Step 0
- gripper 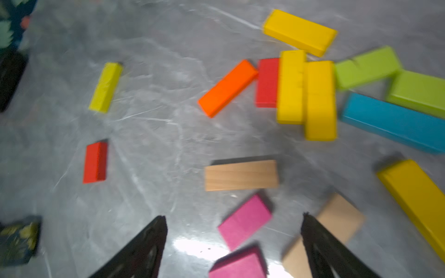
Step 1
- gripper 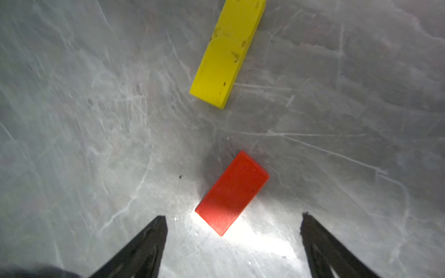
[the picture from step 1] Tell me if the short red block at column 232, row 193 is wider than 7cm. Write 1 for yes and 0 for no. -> 0
